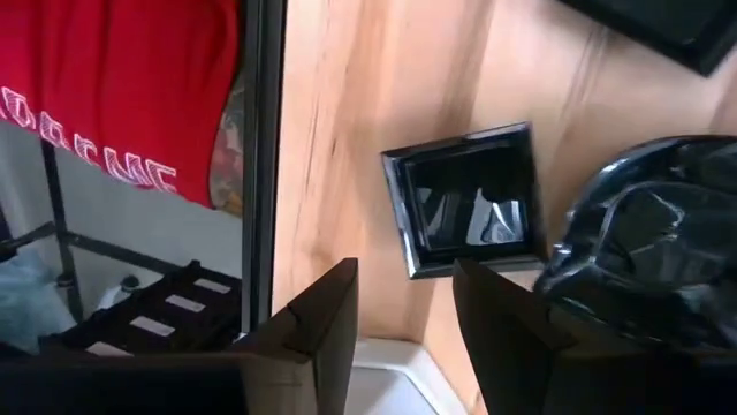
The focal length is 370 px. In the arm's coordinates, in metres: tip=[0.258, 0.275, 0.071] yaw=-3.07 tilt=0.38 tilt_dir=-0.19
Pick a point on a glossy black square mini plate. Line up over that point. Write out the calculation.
Glossy black square mini plate: pixel (462, 179)
Spot straight below the gripper: (454, 211)
Error right in the picture ≈ 0.003 m
Error up in the picture ≈ 0.016 m
Picture right, in the arm's axes = (cos(yaw), sin(yaw)) = (cos(-3.07), sin(-3.07)) = (-0.997, -0.072)
Picture up, in the arm's axes = (-sin(yaw), cos(yaw)) = (0.072, -0.997)
Move = error right × picture right + error up × picture up = 0.003 × (-0.997, -0.072) + 0.016 × (0.072, -0.997) = (-0.002, -0.016) m
Goal = tip + move = (0.258, 0.275) + (-0.002, -0.016) = (0.256, 0.259) m
Length of the move = √((-0.002)² + (-0.016)²) = 0.016 m
Lined up to begin with (within 0.02 m)? 0.016 < 0.02, so yes
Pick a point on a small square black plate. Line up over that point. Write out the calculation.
Small square black plate: pixel (686, 28)
Spot straight below the gripper: (454, 211)
Error right in the picture ≈ 0.076 m
Error up in the picture ≈ 0.074 m
Picture right, in the arm's axes = (cos(yaw), sin(yaw)) = (cos(-3.07), sin(-3.07)) = (-0.997, -0.072)
Picture up, in the arm's axes = (-sin(yaw), cos(yaw)) = (0.072, -0.997)
Move = error right × picture right + error up × picture up = 0.076 × (-0.997, -0.072) + 0.074 × (0.072, -0.997) = (-0.070, -0.079) m
Goal = tip + move = (0.258, 0.275) + (-0.070, -0.079) = (0.188, 0.196) m
Length of the move = √((-0.070)² + (-0.079)²) = 0.106 m
Lined up to begin with (within 0.02 m)? 0.106 ≥ 0.02, so no
